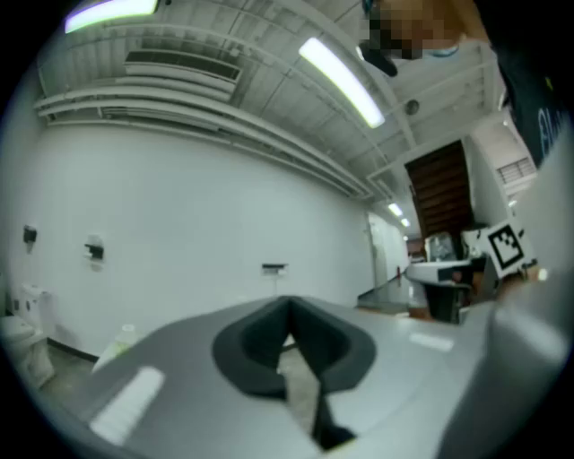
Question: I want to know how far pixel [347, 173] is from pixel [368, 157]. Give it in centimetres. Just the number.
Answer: 61.8

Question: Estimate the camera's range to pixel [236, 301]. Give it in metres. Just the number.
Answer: 1.160

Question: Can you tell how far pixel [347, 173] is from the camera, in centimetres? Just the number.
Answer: 219.3

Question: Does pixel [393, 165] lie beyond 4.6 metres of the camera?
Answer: No.

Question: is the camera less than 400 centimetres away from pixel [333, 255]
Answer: Yes.

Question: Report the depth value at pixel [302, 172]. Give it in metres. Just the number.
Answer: 2.239

